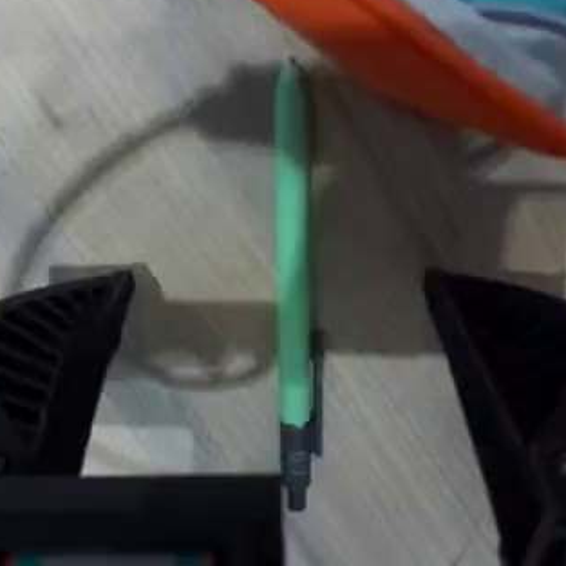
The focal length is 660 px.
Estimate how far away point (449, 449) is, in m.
0.224
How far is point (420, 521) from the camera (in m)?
0.233
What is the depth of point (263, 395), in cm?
22.5
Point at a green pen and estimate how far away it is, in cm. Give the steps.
Pixel: (290, 277)
Edges: (288, 60), (302, 508)
Size in the image = sqrt((302 - 288)**2 + (508 - 60)**2) = 448 px
Real size ~ 14.6 cm
Depth = focal length * real size / size in the image = 660 * 14.6 / 448 = 21.5 cm
